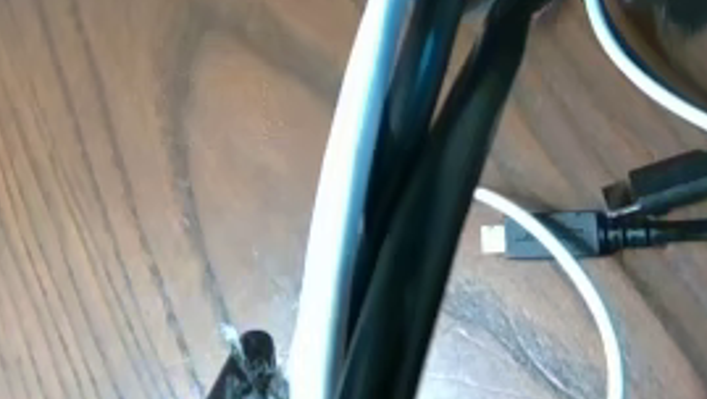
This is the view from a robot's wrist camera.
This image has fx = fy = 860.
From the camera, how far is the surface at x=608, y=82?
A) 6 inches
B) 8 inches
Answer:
B)
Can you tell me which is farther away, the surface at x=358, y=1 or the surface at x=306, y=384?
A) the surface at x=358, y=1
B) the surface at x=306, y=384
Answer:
A)
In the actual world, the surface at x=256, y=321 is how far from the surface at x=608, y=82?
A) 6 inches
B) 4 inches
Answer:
B)
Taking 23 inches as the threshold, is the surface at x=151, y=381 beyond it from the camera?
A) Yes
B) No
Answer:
B)
